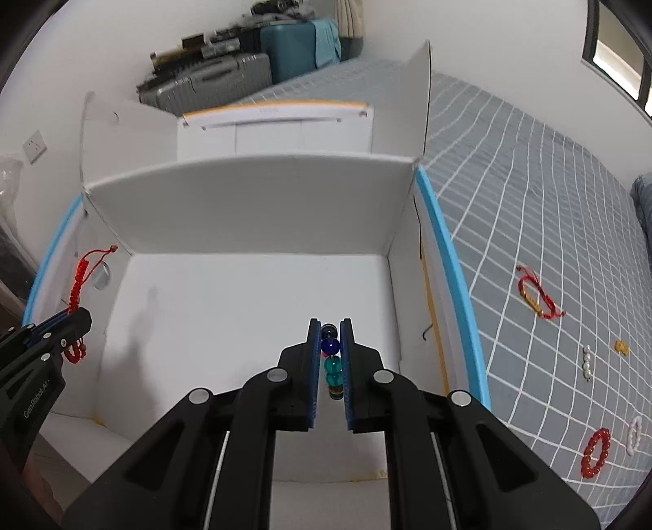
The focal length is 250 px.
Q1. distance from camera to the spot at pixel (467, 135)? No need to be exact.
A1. Maybe 53 cm.

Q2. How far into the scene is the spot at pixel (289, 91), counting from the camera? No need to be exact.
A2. Around 63 cm.

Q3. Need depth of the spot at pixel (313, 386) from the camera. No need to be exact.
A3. The camera is 7 cm from the spot at pixel (313, 386).

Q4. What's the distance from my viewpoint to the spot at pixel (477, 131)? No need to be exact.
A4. That's 56 cm.

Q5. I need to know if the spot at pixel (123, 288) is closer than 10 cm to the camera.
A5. no

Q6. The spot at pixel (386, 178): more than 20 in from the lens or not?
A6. no

